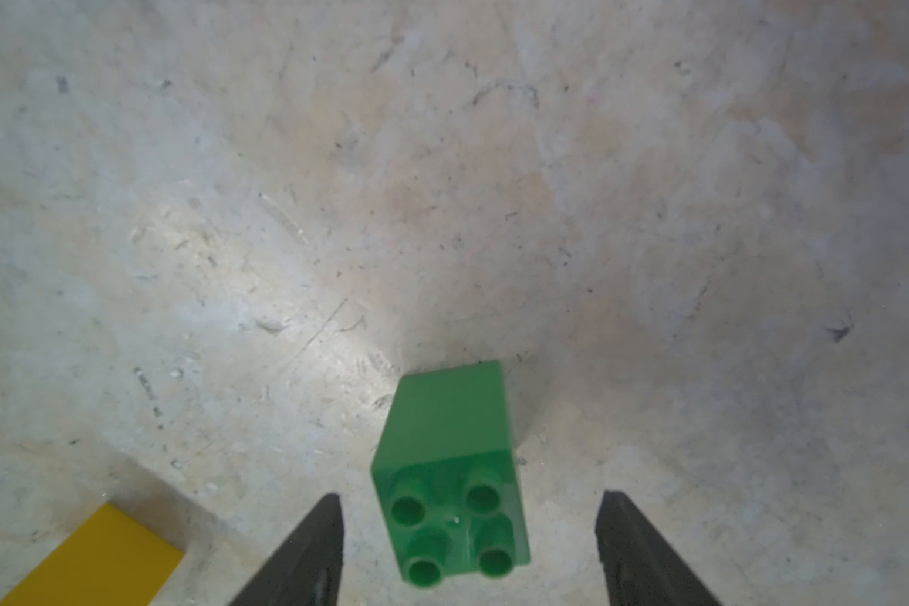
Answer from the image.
1. Please state the horizontal and vertical adjustment that aligns the gripper's axis with the green lego brick near x=450, y=470.
0.6 centimeters left, 1.5 centimeters up
